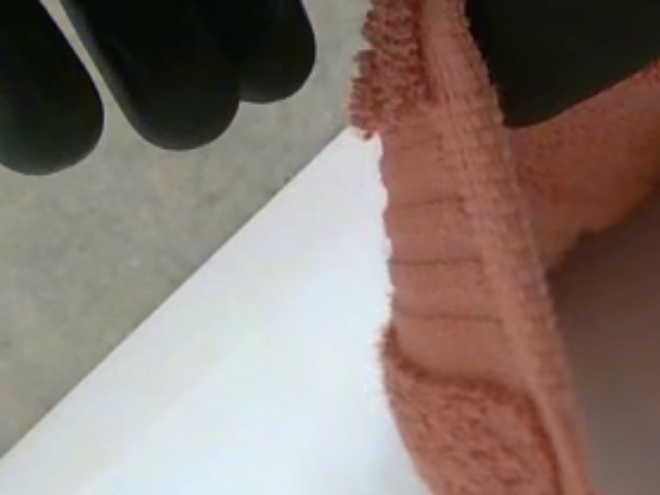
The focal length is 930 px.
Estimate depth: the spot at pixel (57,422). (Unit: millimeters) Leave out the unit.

626

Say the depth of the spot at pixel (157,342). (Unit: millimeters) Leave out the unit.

607

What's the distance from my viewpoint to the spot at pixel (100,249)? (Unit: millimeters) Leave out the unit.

644

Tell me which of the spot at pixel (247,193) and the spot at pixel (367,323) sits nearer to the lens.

spot at pixel (367,323)

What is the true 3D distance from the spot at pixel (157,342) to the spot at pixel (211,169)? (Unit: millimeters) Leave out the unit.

127

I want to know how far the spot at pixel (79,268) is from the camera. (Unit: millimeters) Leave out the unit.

643

